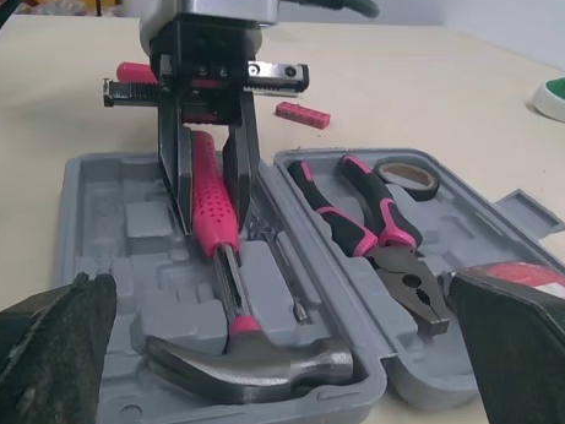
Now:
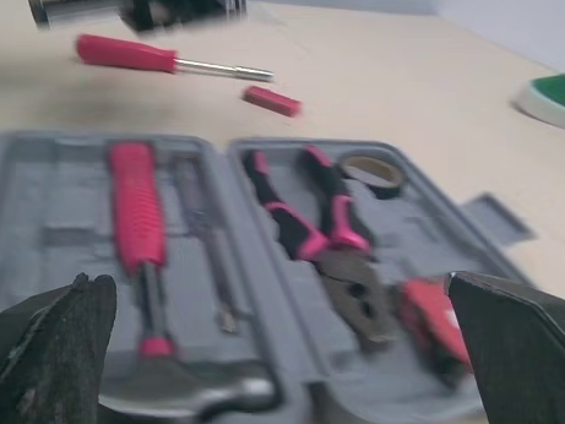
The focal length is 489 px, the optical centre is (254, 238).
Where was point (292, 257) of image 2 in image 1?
[348, 254]
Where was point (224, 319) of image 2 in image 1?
[297, 309]
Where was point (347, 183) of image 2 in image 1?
[387, 187]
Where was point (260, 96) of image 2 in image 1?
[292, 111]
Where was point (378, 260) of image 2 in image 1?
[423, 255]
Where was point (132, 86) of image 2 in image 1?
hidden
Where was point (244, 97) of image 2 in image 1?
[277, 113]
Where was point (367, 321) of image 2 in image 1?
[424, 307]
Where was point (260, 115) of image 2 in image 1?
[295, 129]
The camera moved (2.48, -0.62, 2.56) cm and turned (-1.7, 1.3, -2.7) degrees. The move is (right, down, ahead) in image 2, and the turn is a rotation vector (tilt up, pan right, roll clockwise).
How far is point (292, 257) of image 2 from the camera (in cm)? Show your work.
In image 1: (348, 254)
Lens distortion: small
With the camera's turn undone = (348, 254) rotated by (1.7, -1.3, 2.7) degrees = (336, 244)
Shift in x = 336 - 292 = 44 px
Pixels from centre = 336 - 254 = 82 px
Depth = (focal length * move right - pixels from centre * move ahead) / shift = (489 * 2.48 - 82 * 2.56) / 44 = (1212.72 - 209.92) / 44 = 1002.8 / 44 = 22.8 cm
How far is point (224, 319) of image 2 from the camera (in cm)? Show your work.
In image 1: (297, 309)
Lens distortion: small
With the camera's turn undone = (297, 309) rotated by (1.7, -1.3, 2.7) degrees = (283, 296)
Shift in x = 283 - 224 = 59 px
Pixels from centre = 283 - 254 = 29 px
Depth = (focal length * move right - pixels from centre * move ahead) / shift = (489 * 2.48 - 29 * 2.56) / 59 = (1212.72 - 74.24) / 59 = 1138.48 / 59 = 19.3 cm
